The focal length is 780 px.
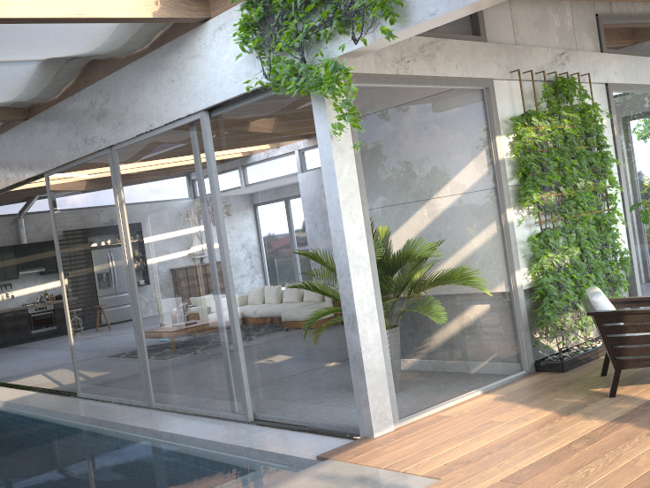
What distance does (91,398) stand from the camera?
9.37 m

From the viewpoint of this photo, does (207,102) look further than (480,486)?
Yes

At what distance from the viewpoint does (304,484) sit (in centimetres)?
487

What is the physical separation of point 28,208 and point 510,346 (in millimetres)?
15326

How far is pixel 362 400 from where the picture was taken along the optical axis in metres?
5.68

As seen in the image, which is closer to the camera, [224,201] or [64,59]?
[224,201]

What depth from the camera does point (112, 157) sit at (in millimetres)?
8253

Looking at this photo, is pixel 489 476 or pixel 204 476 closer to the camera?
pixel 489 476

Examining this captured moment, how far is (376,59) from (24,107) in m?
5.55

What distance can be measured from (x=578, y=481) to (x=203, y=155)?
4217 mm

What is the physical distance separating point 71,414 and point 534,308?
5.06 meters

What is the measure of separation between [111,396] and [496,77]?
5451 millimetres

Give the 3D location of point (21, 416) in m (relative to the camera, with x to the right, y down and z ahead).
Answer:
(-3.49, 1.99, 9.31)

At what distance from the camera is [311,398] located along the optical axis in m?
6.30

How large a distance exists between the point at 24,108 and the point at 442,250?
237 inches

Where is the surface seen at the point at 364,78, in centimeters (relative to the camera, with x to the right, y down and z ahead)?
(30, -125, 588)

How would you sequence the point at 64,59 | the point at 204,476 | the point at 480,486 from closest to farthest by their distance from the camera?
the point at 480,486 < the point at 204,476 < the point at 64,59

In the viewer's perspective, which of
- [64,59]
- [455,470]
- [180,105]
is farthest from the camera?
[64,59]

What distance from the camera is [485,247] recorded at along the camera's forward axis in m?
6.70

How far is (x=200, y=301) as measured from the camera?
725 cm

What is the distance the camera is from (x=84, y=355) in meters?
9.40

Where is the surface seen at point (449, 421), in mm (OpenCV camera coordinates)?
(917, 1307, 5756)

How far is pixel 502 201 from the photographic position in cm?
689
